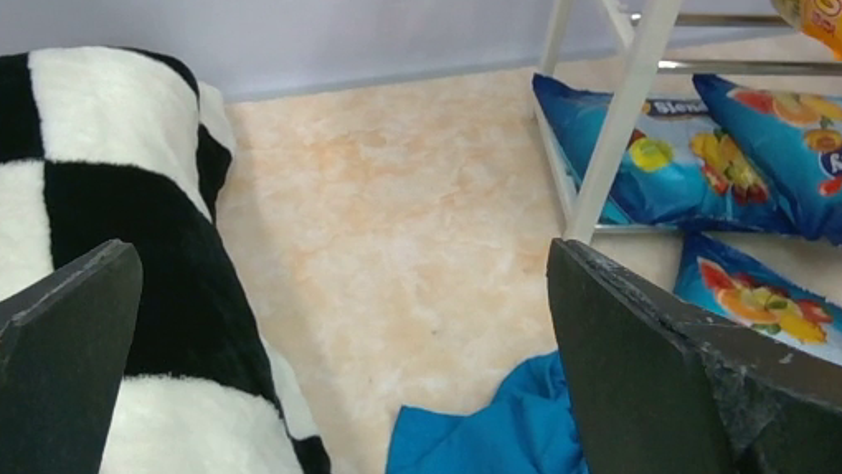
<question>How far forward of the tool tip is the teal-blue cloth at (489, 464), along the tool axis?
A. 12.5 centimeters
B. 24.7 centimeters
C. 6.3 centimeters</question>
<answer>C. 6.3 centimeters</answer>
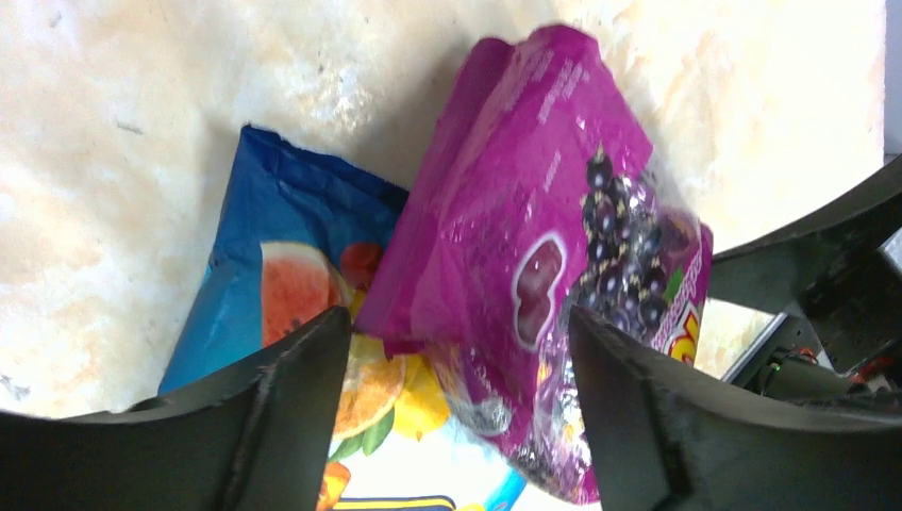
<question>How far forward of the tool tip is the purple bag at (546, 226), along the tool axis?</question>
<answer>1.9 centimeters.</answer>
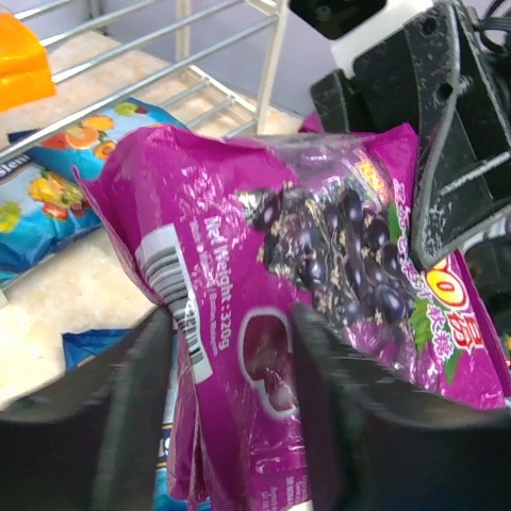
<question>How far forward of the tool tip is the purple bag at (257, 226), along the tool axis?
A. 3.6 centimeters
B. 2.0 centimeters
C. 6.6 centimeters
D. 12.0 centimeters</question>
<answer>B. 2.0 centimeters</answer>
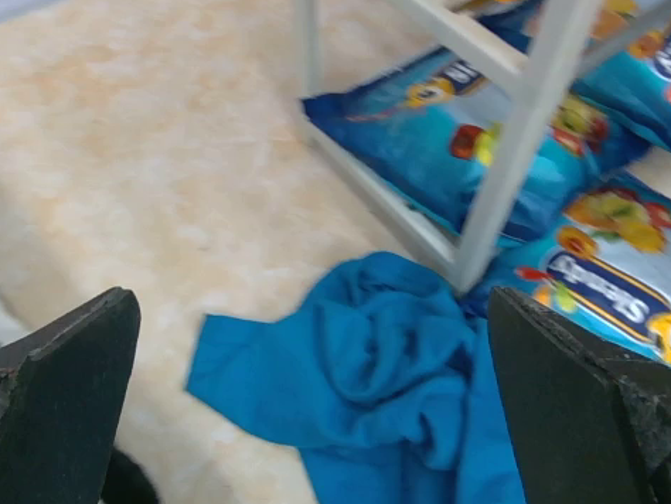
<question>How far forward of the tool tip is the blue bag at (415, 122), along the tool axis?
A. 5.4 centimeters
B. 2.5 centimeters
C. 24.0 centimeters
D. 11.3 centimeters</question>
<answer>C. 24.0 centimeters</answer>
